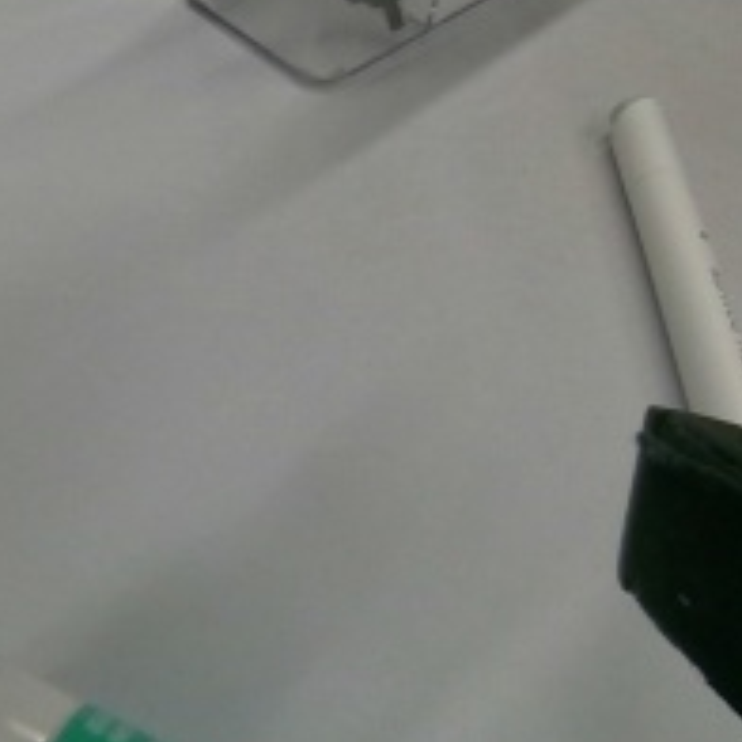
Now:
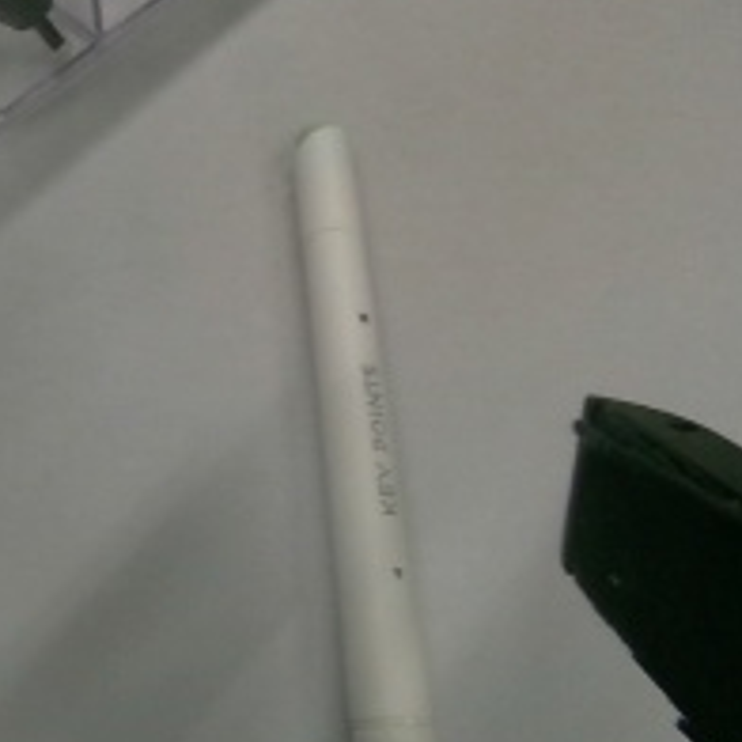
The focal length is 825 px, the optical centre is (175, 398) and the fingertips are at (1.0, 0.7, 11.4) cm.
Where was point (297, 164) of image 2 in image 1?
[614, 128]
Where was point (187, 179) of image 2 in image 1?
[512, 136]
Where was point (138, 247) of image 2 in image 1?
[476, 182]
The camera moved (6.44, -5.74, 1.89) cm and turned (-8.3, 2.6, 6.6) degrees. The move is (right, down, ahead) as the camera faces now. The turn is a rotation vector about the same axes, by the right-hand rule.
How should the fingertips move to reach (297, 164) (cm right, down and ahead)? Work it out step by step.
In image 1: (614, 128)
Lens distortion: small
Without the rotation = (614, 128) rotated by (8.3, -2.6, -6.6) degrees = (552, -54)
Shift in x = 552 - 297 = 255 px
Pixels from centre = 552 - 175 = 377 px
Depth = (focal length * move right - pixels from centre * move ahead) / shift = (825 * 6.44 - 377 * 1.89) / 255 = (5313 - 712.53) / 255 = 4600.47 / 255 = 18.0 cm
Right of the camera = (x - centre x) * depth / focal length = (297 - 175) * 18.0 / 825 = 2.7 cm
Down from the camera = (y - centre y) * depth / focal length = (164 - 398) * 18.0 / 825 = -5.1 cm
Offset = (right, down, depth) - fingertips = (2.7, -5.1, 18.0) - (1.0, 0.7, 11.4) = (1.7, -5.8, 6.6) cm
Would the fingertips close on that exact spot? no
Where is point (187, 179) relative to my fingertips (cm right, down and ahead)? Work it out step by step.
In image 1: (512, 136)
Lens distortion: small
Without the rotation = (512, 136) rotated by (8.3, -2.6, -6.6) degrees = (448, -34)
Shift in x = 448 - 187 = 261 px
Pixels from centre = 448 - 175 = 273 px
Depth = (focal length * move right - pixels from centre * move ahead) / shift = (825 * 6.44 - 273 * 1.89) / 261 = (5313 - 515.97) / 261 = 4797.03 / 261 = 18.4 cm
Right of the camera = (x - centre x) * depth / focal length = (187 - 175) * 18.4 / 825 = 0.3 cm
Down from the camera = (y - centre y) * depth / focal length = (179 - 398) * 18.4 / 825 = -4.9 cm
Offset = (right, down, depth) - fingertips = (0.3, -4.9, 18.4) - (1.0, 0.7, 11.4) = (-0.7, -5.6, 7.0) cm
Would the fingertips close on that exact spot? no
